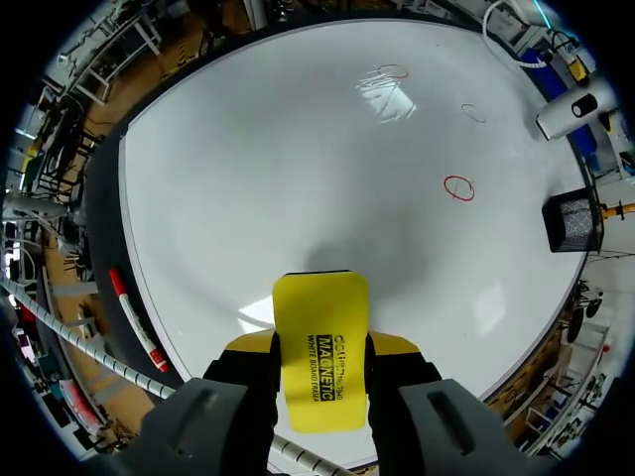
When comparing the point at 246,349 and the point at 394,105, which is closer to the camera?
the point at 246,349

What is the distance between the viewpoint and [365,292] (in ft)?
0.313

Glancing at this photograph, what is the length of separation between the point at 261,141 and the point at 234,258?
110 mm

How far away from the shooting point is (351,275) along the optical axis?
0.097 metres

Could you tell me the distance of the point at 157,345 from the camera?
16.2 cm

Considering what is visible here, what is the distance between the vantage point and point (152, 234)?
0.169 m

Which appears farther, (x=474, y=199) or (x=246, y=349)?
(x=474, y=199)

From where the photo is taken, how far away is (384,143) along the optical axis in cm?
17.3

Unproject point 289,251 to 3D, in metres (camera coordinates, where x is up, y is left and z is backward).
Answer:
(-0.007, 0.027, -0.168)

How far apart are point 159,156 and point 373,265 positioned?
0.865ft

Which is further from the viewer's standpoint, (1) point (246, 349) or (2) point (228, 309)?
(2) point (228, 309)

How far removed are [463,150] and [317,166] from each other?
0.161m

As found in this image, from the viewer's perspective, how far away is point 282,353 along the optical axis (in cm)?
9.0

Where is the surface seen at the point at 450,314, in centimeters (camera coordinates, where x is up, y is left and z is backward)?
(-6.8, -12.2, -16.3)

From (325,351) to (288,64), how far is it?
11.11 inches

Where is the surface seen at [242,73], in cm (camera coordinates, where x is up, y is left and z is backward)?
(20.8, 9.9, -18.0)

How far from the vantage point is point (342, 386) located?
0.295ft

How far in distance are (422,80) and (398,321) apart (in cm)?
27.4

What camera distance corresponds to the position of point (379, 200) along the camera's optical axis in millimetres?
170

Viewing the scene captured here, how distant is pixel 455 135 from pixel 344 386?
0.819 ft

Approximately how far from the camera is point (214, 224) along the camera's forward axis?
17.0 centimetres
